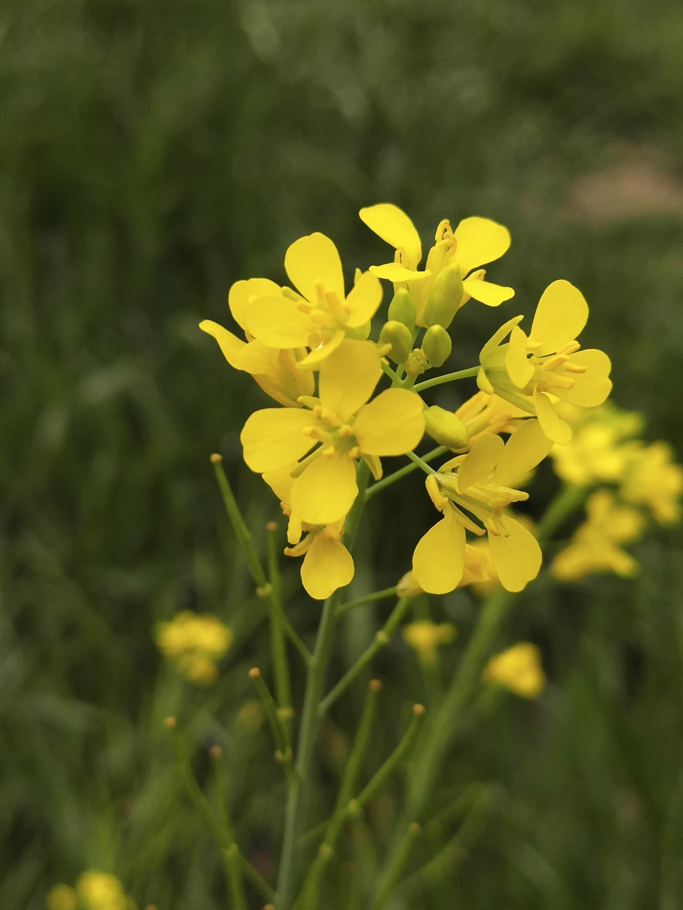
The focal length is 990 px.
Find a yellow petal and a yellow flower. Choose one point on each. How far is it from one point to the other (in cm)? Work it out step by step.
Yellow petal: at (440, 556), depth ≈ 9.1 cm
Yellow flower: at (335, 433), depth ≈ 9.1 cm
Gap across the image ≈ 1.5 cm
Depth gap = 9.1 - 9.1 = 0.0 cm
Straight-line distance = √(gap across the image² + depth gap²) = √(1.5² + 0.0²) = 1.5 cm
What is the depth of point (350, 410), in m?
0.09
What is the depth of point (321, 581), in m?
0.09
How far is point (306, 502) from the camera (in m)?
0.09
